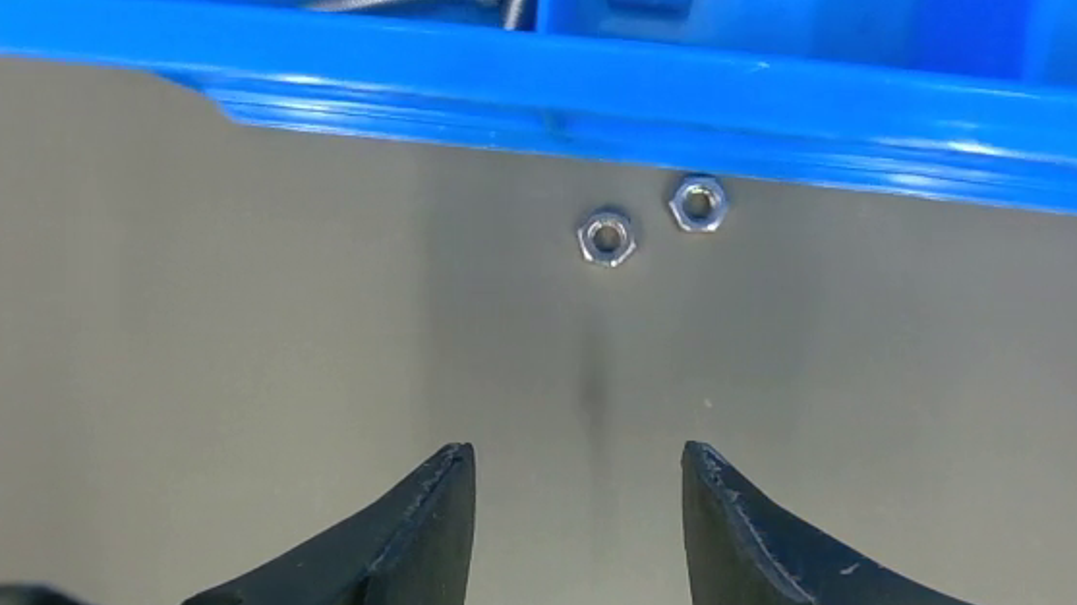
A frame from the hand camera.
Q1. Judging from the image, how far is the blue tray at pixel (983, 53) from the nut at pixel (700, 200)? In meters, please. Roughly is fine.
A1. 0.07 meters

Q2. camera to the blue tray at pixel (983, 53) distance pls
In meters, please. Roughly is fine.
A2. 0.18 meters

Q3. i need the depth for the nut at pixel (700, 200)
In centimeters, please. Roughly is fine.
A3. 19 centimeters

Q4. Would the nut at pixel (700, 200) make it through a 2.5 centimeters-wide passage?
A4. yep

